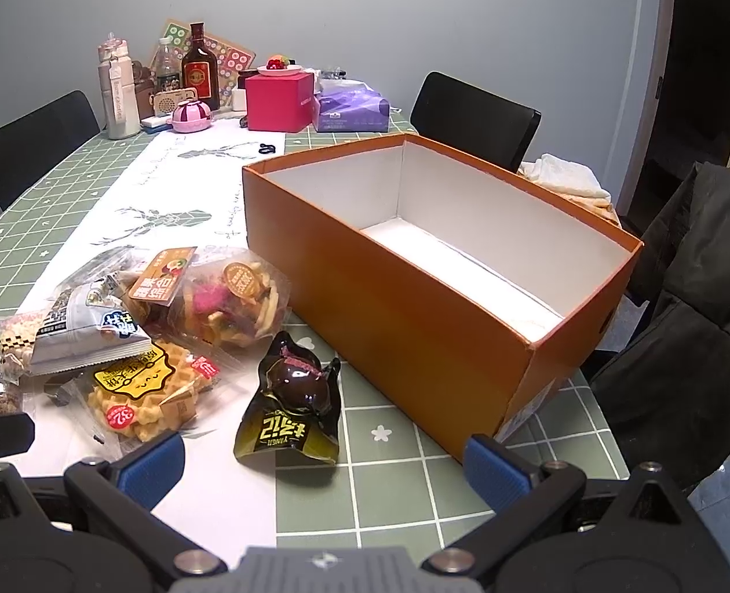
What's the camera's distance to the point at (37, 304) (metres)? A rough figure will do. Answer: Roughly 0.36 m
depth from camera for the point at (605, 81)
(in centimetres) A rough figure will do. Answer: Roughly 110 cm
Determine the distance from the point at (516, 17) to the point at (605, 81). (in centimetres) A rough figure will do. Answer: Roughly 36 cm
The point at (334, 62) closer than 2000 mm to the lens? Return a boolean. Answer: True
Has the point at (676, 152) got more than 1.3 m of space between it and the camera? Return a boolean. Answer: True
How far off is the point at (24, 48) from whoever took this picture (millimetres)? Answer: Roughly 801 mm
